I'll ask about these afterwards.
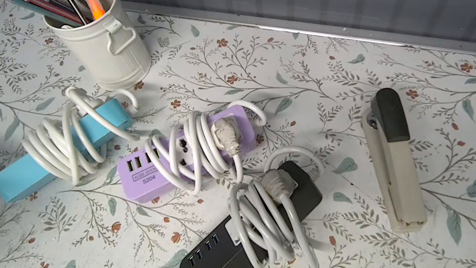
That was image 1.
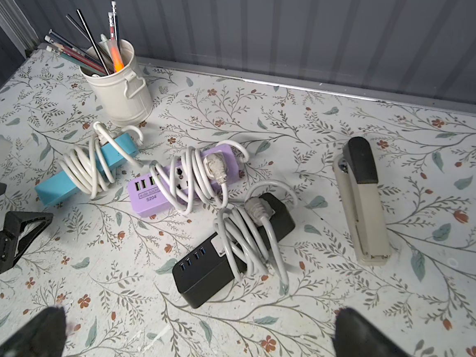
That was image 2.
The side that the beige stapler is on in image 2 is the right.
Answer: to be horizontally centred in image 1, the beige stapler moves left.
